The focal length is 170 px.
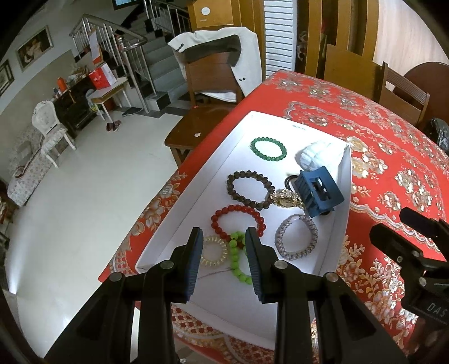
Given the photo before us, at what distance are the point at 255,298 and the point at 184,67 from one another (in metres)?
1.192

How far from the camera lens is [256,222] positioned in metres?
0.223

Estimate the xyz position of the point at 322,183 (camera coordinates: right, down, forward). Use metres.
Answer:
(0.138, -0.006, 0.219)

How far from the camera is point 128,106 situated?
2140 millimetres

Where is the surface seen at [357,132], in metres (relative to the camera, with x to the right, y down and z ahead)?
(0.329, -0.138, 0.318)

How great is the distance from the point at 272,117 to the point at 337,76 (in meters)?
0.877

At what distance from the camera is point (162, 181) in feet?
4.100

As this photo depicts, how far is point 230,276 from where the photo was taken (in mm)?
189

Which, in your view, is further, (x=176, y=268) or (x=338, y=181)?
(x=338, y=181)

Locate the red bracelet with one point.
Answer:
[238, 220]

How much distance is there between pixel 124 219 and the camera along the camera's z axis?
43.38 inches

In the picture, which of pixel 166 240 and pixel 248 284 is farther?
pixel 166 240

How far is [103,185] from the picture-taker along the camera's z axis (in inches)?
51.95

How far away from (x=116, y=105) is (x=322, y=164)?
3.250 meters

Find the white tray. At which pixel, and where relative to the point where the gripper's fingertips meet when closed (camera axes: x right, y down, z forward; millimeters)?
(202, 192), offset (-34, -27, 130)

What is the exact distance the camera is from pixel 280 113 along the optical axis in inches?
14.43

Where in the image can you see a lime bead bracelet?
(235, 258)

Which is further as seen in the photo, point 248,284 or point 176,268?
point 248,284

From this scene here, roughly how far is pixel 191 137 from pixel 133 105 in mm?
1915

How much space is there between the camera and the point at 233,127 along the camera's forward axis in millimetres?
349
